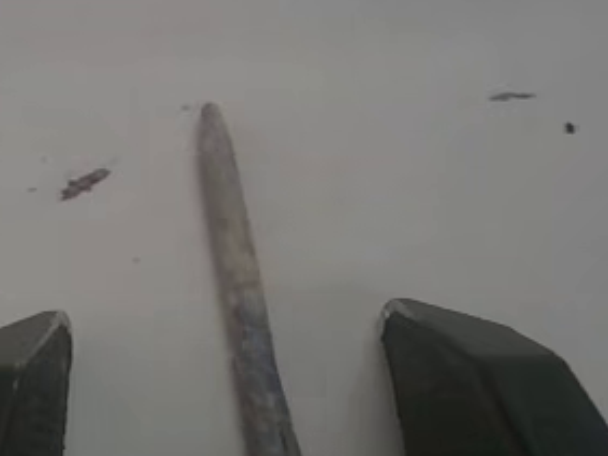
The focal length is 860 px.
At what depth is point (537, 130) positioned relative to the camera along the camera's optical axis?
12.8 centimetres

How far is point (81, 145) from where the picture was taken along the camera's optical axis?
0.120 m

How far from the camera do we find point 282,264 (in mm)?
112

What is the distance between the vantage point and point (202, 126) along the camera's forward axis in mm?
123

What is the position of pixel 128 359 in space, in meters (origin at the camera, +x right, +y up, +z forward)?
(-0.021, -0.016, 0.102)

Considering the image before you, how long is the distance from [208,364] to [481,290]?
36mm

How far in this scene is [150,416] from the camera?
0.322 ft

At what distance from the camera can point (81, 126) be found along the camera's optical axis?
0.122m

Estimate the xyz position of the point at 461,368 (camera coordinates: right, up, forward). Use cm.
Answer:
(1.3, -1.2, 7.7)

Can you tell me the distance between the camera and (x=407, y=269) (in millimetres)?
113

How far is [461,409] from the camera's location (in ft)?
0.252

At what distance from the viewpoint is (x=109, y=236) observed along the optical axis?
11.2cm

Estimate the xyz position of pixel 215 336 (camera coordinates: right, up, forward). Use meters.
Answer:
(-0.011, -0.013, 0.105)

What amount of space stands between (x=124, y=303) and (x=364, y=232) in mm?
33

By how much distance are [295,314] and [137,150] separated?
0.034 metres
